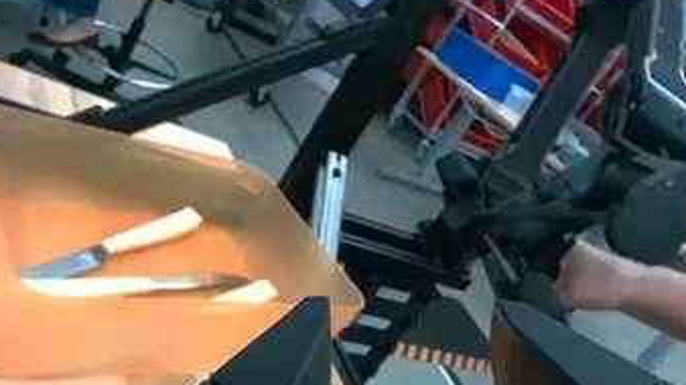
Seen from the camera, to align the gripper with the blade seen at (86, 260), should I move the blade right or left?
right
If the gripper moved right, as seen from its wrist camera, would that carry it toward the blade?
no
